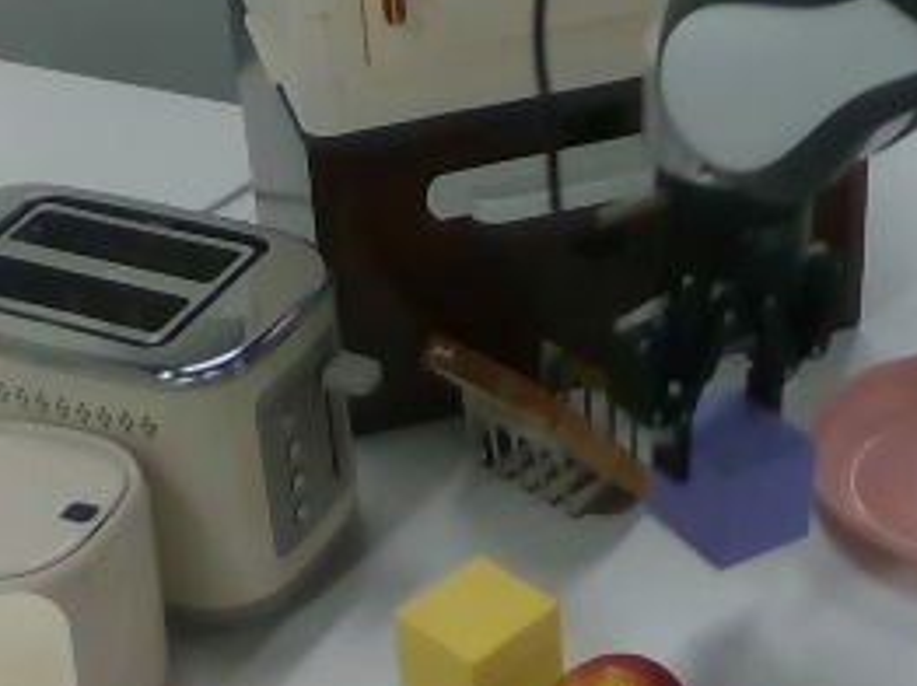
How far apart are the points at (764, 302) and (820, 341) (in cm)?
6.2
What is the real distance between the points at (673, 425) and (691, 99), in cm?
26.7
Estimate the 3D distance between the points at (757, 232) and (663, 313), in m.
0.06
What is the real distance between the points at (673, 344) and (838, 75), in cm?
29.1
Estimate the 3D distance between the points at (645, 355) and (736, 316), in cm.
5.0
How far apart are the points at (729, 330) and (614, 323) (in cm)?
5.7
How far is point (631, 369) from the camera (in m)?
1.01
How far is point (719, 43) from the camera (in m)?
0.81
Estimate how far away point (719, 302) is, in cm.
102.3
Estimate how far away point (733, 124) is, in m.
0.81
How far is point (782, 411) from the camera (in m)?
1.09
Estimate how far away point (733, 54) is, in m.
0.81
